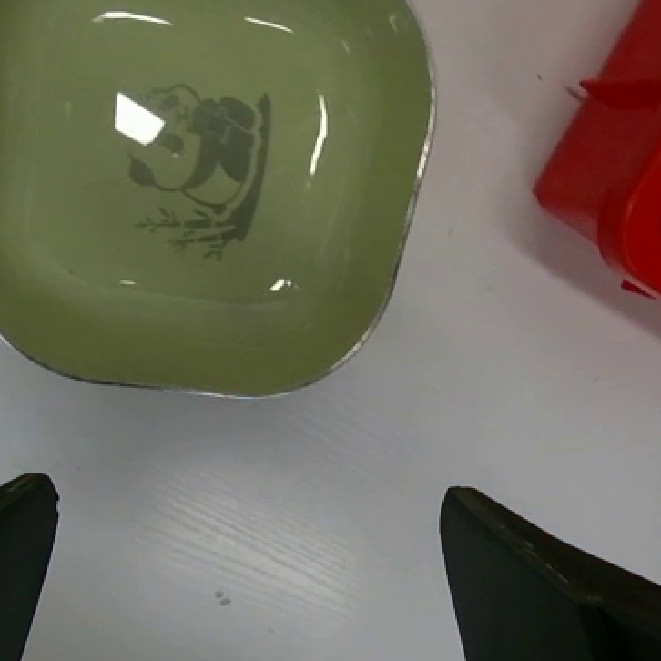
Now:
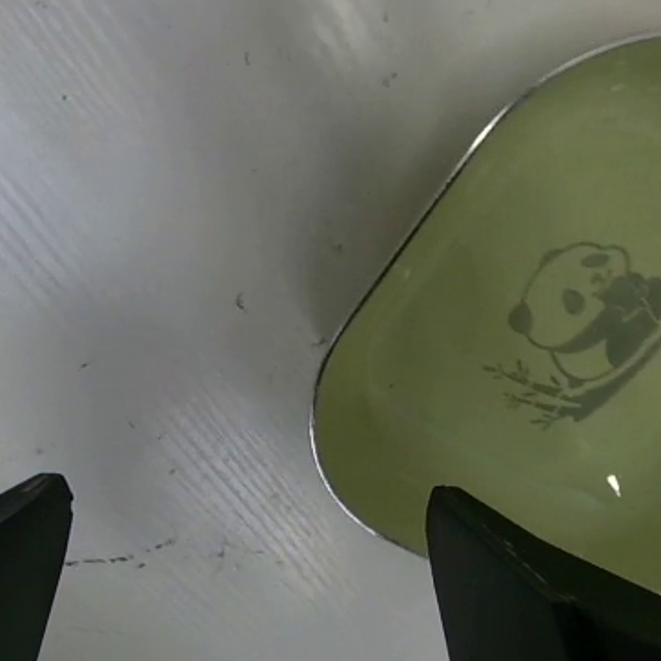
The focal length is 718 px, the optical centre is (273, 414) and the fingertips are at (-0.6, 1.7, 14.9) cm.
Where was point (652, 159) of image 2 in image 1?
[156, 5]
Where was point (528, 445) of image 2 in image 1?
[214, 276]
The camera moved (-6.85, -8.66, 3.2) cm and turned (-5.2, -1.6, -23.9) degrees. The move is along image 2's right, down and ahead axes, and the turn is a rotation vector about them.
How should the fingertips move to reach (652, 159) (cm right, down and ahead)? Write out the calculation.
Match in image 1: (156, 5)
Lens distortion: small
Corrected for the turn = (156, 5) rotated by (5.2, 1.6, 23.9) degrees = (369, -94)
Disparity in x = 369 - 652 = -283 px
Pixels from centre = 369 - 273 = 96 px
Depth = (focal length · move right - pixels from centre · move ahead) / disparity = (718 · (-6.85) - 96 · 3.2) / (-283) = (-4918.3 - 307.2) / (-283) = -5225.5 / (-283) = 18.5 cm
Right of the camera ≈ 9.9 cm
Down from the camera ≈ -6.7 cm
Offset = (right, down, depth) - fingertips = (9.9, -6.7, 18.5) - (-0.6, 1.7, 14.9) = (10.5, -8.4, 3.6) cm
Between the fingers? no
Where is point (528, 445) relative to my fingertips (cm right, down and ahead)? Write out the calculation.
Match in image 1: (214, 276)
Lens distortion: small
Corrected for the turn = (214, 276) rotated by (5.2, 1.6, 23.9) degrees = (308, 201)
Disparity in y = 201 - 445 = -244 px
Pixels from centre = 201 - 414 = -213 px
Depth = (focal length · move down - pixels from centre · move ahead) / disparity = (718 · (-8.66) - (-213) · 3.2) / (-244) = (-6217.88 - (-681.6)) / (-244) = -5536.28 / (-244) = 22.7 cm
Right of the camera = (x - centre x) · depth / focal length = (528 - 273) · 22.7 / 718 = 8.1 cm
Down from the camera = (y - centre y) · depth / focal length = (445 - 414) · 22.7 / 718 = 1.0 cm
Offset = (right, down, depth) - fingertips = (8.1, 1.0, 22.7) - (-0.6, 1.7, 14.9) = (8.7, -0.7, 7.8) cm
Between the fingers? no
